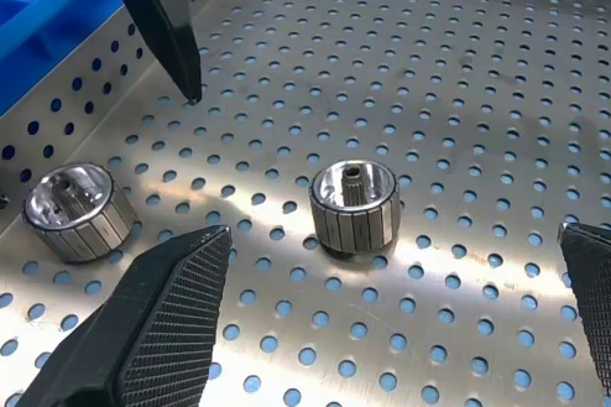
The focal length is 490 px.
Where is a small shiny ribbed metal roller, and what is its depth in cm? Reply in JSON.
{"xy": [78, 209], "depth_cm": 20.1}
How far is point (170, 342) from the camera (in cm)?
7.0
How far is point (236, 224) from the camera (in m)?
0.229
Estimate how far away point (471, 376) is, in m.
0.187
